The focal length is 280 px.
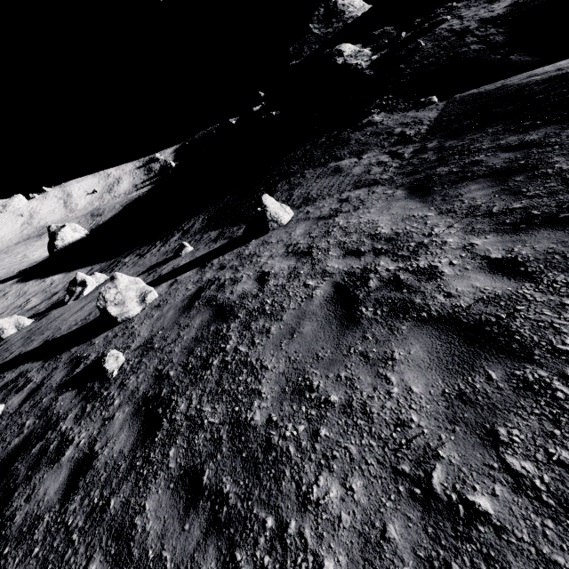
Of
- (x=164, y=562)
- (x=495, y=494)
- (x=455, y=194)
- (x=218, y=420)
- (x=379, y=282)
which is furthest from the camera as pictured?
(x=455, y=194)

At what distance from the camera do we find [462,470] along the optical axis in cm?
195

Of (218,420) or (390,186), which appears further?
(390,186)

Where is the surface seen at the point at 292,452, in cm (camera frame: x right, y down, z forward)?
(7, 153, 258)

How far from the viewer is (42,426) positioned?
16.3 ft

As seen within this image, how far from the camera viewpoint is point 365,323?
3492 mm

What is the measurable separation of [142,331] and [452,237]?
649cm

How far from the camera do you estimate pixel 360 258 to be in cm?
495

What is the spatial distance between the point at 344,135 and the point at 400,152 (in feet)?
21.2

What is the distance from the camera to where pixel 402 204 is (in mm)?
6309

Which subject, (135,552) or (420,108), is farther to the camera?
(420,108)

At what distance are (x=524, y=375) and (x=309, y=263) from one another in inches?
150

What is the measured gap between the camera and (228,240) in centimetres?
1092

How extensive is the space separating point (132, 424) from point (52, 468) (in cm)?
126

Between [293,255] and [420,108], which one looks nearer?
[293,255]

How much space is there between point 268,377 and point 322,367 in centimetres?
69

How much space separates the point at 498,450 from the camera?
6.40ft

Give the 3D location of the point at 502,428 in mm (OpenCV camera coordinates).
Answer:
(1566, 1030, 2041)

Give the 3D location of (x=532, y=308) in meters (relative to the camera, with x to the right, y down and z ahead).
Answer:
(2.35, 0.23, 2.70)

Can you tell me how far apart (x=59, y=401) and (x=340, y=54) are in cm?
3234

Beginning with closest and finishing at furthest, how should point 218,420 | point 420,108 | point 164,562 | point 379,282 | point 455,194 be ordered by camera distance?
1. point 164,562
2. point 218,420
3. point 379,282
4. point 455,194
5. point 420,108

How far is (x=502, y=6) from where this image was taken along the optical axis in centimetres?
1850

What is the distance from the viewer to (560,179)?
4.19 metres
